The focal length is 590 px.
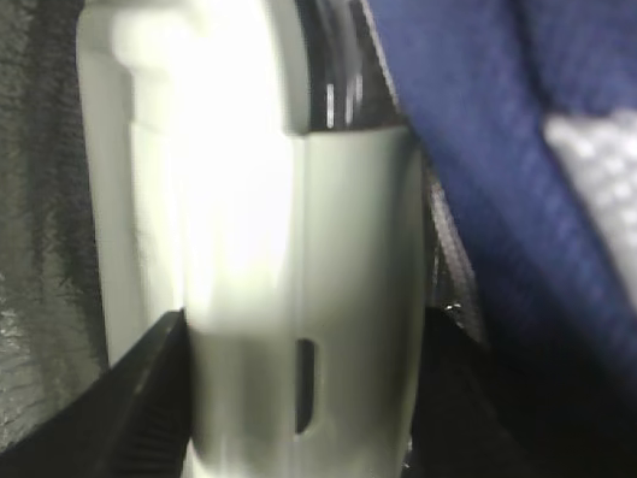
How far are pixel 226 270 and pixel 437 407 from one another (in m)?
0.043

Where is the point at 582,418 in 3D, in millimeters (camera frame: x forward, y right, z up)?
(82, 36, -24)

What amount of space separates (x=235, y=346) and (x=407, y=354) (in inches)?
1.11

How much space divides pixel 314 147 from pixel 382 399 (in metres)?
0.043

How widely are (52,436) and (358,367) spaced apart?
4.3 cm

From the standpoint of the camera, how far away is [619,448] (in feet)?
0.244

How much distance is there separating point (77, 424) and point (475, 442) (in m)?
0.054

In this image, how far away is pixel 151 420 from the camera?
0.089 meters

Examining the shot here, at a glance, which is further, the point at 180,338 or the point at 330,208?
the point at 180,338

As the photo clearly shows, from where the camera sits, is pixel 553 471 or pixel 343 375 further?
pixel 343 375

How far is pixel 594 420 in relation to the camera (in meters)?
0.082

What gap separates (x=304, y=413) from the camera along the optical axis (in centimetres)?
9.4

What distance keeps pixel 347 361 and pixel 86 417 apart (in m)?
0.038

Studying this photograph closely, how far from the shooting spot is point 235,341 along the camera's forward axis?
93mm

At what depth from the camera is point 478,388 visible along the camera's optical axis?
0.088m

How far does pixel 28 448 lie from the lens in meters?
0.073

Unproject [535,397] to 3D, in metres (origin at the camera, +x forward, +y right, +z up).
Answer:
(0.086, 0.031, -0.023)

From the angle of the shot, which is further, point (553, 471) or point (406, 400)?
point (406, 400)

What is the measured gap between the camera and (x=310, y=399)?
0.093 metres

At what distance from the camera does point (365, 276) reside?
0.087 m

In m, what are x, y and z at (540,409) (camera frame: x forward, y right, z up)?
(0.082, 0.030, -0.023)
